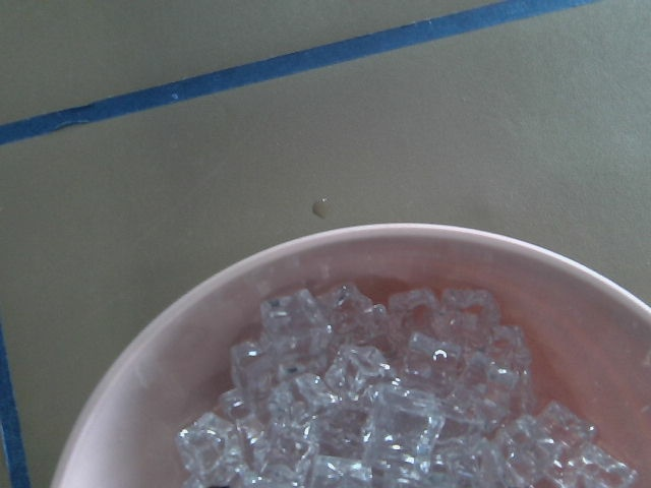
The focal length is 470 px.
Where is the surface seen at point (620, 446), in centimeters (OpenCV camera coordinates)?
(11.0, 7.7, 17.6)

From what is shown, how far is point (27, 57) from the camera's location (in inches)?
9.38

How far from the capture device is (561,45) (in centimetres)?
22.2

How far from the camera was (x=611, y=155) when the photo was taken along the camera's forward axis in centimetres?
22.0

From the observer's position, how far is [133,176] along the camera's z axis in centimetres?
23.3

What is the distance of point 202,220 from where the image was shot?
9.07 inches

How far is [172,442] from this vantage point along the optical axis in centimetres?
17.8

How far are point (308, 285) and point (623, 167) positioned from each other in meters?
0.16

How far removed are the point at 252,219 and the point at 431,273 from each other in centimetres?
10.2

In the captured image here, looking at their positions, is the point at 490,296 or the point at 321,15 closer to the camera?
the point at 490,296

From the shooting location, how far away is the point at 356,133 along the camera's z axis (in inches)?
8.93

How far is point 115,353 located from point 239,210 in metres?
0.09

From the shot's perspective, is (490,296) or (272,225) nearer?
(490,296)

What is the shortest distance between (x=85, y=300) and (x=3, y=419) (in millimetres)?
73

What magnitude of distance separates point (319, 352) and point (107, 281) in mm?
120

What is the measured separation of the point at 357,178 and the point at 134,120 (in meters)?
0.11

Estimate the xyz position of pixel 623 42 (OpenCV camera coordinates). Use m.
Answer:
(0.140, -0.095, 0.221)

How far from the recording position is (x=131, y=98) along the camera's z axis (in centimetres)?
23.4

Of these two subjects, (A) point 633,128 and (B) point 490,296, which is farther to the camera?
(A) point 633,128

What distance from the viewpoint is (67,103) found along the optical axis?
236 millimetres

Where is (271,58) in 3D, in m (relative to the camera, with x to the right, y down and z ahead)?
(-0.027, -0.090, 0.230)
